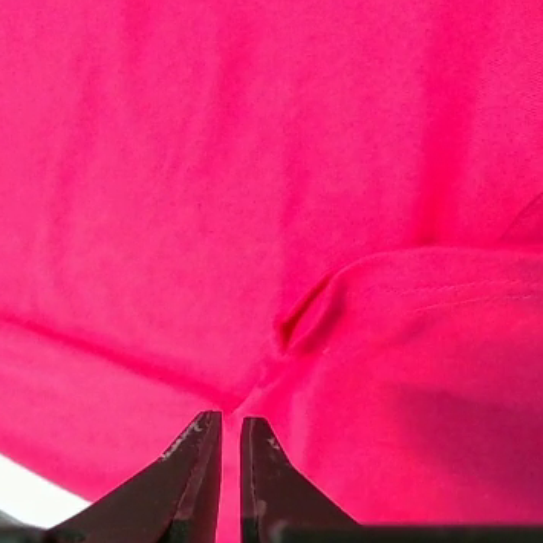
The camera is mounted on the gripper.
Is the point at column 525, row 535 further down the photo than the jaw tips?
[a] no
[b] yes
b
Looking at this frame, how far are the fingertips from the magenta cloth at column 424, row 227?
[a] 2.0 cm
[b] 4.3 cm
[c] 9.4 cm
c
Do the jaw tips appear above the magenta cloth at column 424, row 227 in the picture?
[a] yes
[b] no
b
